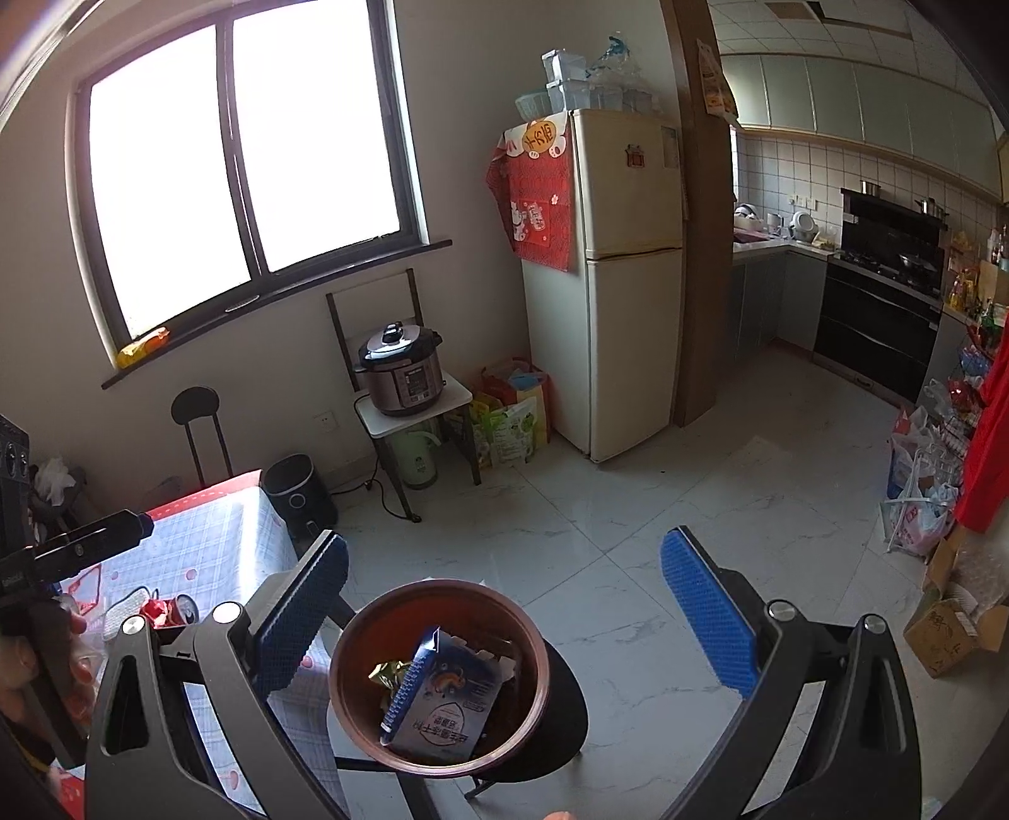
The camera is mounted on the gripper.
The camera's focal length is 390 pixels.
Input: Does a 17 inches opening suffice to grasp the pressure cooker across its width?
Output: Yes
Input: Work out which of the blue carton and the cream fridge is closer to the camera.
Output: When the blue carton and the cream fridge are compared by distance to the camera, the closer is the blue carton.
Input: What's farther from the viewpoint: the brown bin or the pressure cooker?
Output: Between the brown bin and the pressure cooker, the one lying at greater depth is the pressure cooker.
